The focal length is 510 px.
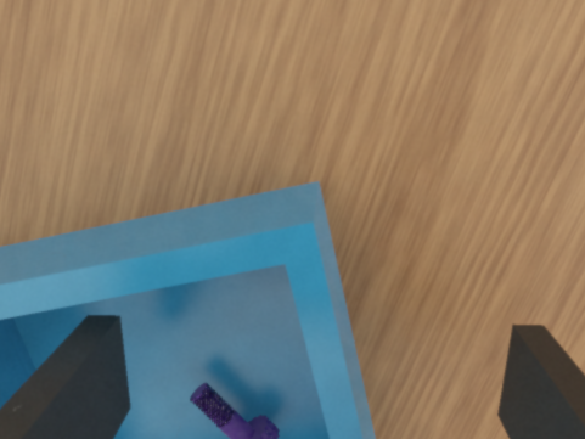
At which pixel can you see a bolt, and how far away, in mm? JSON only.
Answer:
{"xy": [242, 433], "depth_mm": 129}

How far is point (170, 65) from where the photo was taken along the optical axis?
0.12m

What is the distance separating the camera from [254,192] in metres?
0.12

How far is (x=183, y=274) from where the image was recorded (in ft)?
0.30

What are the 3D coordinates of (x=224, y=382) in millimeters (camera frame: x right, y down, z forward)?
(-18, 43, 136)

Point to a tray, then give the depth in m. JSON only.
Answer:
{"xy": [183, 354], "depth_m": 0.135}

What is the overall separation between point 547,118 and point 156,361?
0.11m

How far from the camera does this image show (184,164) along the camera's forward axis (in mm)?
124

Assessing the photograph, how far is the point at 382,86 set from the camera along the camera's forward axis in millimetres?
116

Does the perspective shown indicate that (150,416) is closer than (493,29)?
No

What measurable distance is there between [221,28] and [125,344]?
3.21 inches

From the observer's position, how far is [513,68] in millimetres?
112

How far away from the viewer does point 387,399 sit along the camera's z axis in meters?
0.14

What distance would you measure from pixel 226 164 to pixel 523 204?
2.82 inches

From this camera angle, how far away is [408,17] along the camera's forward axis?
0.11 m

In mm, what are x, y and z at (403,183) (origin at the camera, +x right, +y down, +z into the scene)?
(26, -9, 121)
